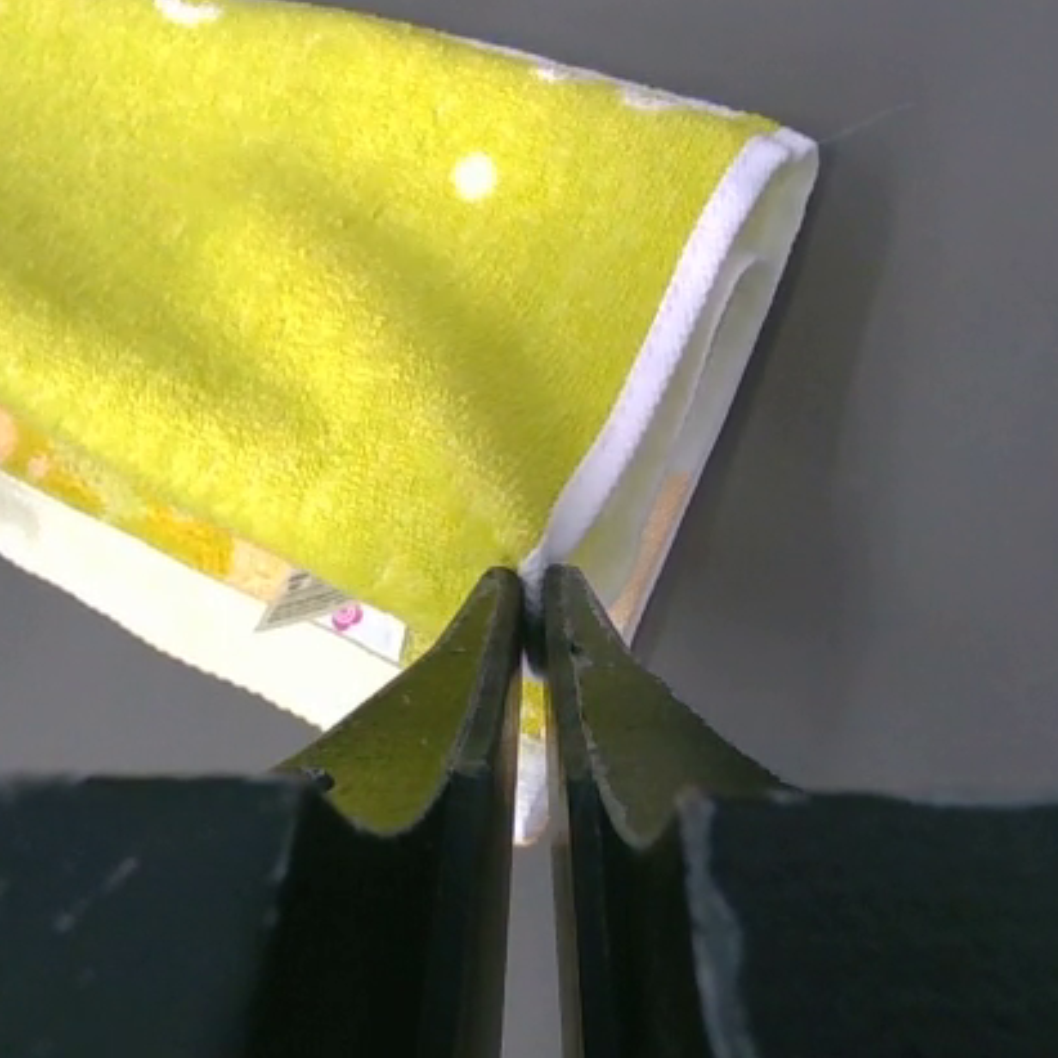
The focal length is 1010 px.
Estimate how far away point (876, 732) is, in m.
0.18
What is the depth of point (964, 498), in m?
0.18
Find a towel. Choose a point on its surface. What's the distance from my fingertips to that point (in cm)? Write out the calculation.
Where the fingertips would meet: pixel (533, 591), depth ~ 14.9 cm
Towel: pixel (384, 305), depth ~ 17.3 cm
Ahead = object depth - fingertip depth = 17.3 - 14.9 = 2.4 cm
Right of the fingertips ~ -2.6 cm
Down from the fingertips ~ -4.6 cm
Distance = sqrt(ahead**2 + right**2 + down**2) = sqrt(2.4**2 + (-2.6)**2 + (-4.6)**2) = 5.8 cm
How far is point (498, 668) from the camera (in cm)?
10.3
